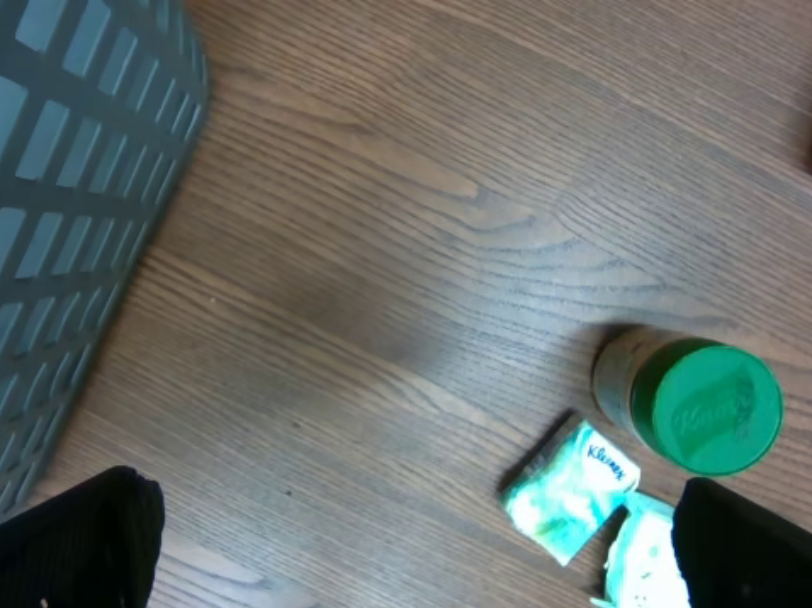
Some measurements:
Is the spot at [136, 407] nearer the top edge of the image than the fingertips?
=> yes
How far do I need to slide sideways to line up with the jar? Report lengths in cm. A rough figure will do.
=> right 13 cm
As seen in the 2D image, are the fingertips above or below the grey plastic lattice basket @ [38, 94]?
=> below
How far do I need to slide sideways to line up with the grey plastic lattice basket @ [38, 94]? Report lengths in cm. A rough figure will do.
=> left 11 cm
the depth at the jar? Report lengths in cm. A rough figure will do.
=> about 26 cm
